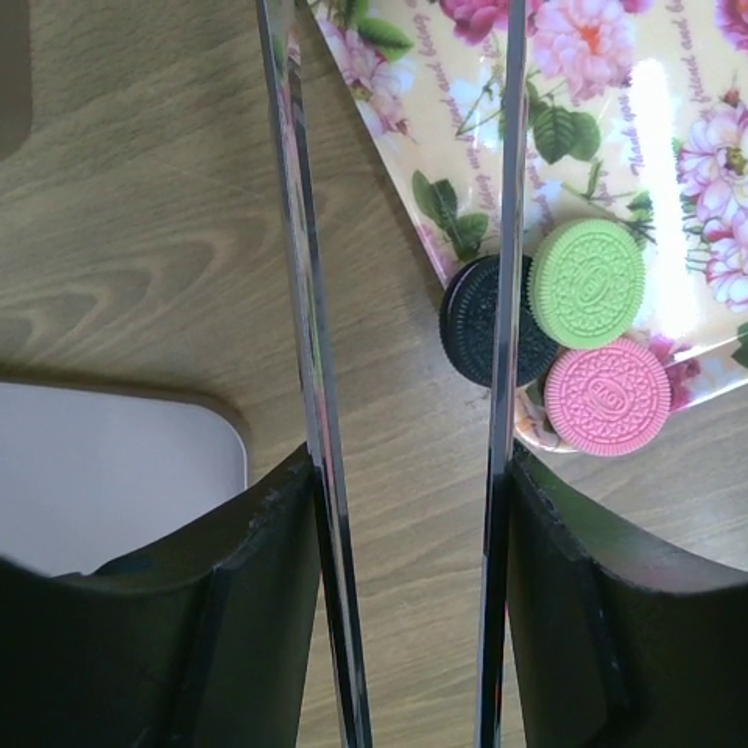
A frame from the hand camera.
Query: Suppose a camera move to centre the green round cookie is too large. Which side of centre will the green round cookie end up on, right or left?
Result: left
Query: Suppose a grasp at the current spot misses the green round cookie. Seen from the camera, which side of the green round cookie did the empty grasp land on, left or right?
Result: left
Query: To centre the floral tray @ <678, 112> in the photo, should the floral tray @ <678, 112> be slid right or left, as seen from the camera?
Result: left
